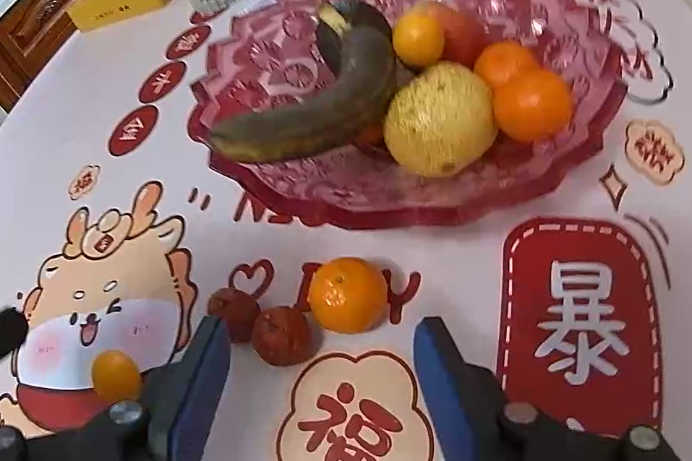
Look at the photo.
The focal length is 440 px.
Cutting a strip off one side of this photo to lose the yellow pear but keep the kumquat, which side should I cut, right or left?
Right.
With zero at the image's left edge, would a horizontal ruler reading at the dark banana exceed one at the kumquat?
Yes.
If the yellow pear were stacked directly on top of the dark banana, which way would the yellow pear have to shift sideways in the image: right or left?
Left.
